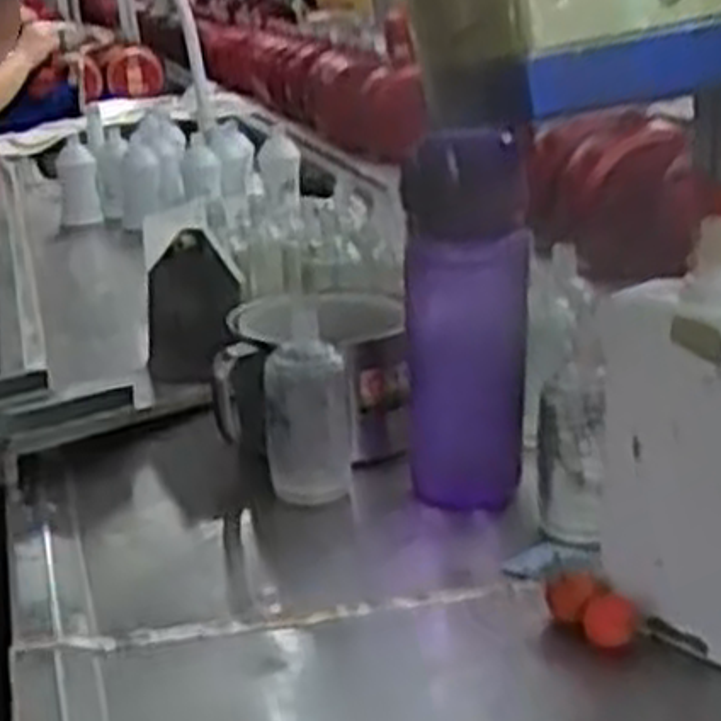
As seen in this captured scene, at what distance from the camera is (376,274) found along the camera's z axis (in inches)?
45.07

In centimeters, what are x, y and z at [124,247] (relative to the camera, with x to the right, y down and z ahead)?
(-29.3, -14.1, 165.8)

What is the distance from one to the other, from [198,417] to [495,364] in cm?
25.0

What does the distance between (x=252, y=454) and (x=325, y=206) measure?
1.131 ft

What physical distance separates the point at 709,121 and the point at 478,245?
18.1 cm

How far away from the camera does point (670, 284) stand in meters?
0.664

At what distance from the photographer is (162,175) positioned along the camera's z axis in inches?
68.96

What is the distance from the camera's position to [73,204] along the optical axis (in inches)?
71.31

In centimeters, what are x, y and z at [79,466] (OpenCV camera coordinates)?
(-21.1, 8.0, 99.1)

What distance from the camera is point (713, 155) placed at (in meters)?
0.702

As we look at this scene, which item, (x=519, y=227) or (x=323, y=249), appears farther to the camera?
(x=323, y=249)

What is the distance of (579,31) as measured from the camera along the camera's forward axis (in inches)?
23.41

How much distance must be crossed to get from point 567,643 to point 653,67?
30.2cm

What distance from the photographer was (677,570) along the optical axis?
687 millimetres

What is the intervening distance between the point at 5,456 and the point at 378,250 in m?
0.412

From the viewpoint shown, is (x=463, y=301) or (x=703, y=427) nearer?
(x=703, y=427)

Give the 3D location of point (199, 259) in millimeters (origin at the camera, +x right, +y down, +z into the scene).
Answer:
(-132, -83, 1097)

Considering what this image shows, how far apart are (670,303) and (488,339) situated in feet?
0.770

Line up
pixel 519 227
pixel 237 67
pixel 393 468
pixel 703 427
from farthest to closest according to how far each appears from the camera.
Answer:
pixel 237 67
pixel 393 468
pixel 519 227
pixel 703 427

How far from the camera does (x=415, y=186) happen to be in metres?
0.802

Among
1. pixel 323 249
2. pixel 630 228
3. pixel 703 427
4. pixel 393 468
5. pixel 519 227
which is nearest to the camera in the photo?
pixel 703 427

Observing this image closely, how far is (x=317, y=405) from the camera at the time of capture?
862 millimetres

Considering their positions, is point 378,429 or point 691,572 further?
point 378,429
